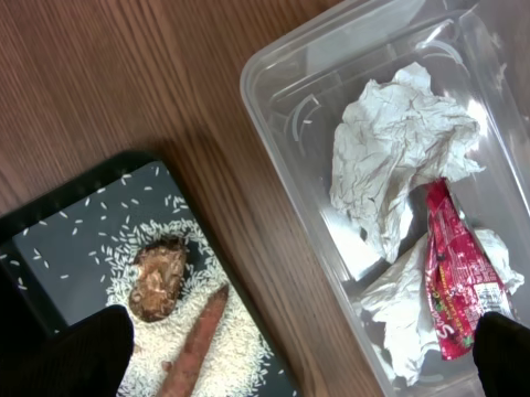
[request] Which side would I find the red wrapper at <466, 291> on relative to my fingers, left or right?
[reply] Right
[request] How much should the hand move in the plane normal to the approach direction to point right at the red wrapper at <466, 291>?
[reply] Right: 12 centimetres and down: 11 centimetres
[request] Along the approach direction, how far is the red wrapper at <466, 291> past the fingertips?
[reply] 14 centimetres
